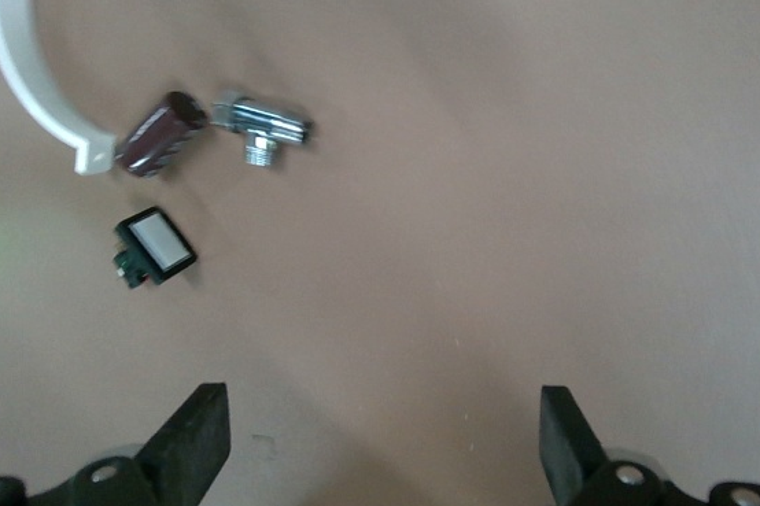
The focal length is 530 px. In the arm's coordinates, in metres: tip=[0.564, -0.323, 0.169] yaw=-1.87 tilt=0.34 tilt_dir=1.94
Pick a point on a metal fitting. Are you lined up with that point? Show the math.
Metal fitting: pixel (268, 125)
Where the gripper would land: (476, 234)
Error right in the picture ≈ -0.123 m
Error up in the picture ≈ 0.068 m
Picture right, in the arm's axes = (cos(yaw), sin(yaw)) = (cos(-1.87), sin(-1.87)) = (-0.295, -0.956)
Picture up, in the arm's axes = (-sin(yaw), cos(yaw)) = (0.956, -0.295)
Move = error right × picture right + error up × picture up = -0.123 × (-0.295, -0.956) + 0.068 × (0.956, -0.295) = (0.101, 0.098) m
Target = tip + move = (0.564, -0.323) + (0.101, 0.098) = (0.665, -0.225) m
Length of the move = √(0.101² + 0.098²) = 0.141 m
Lined up (within 0.02 m)? 0.141 ≥ 0.02, so no
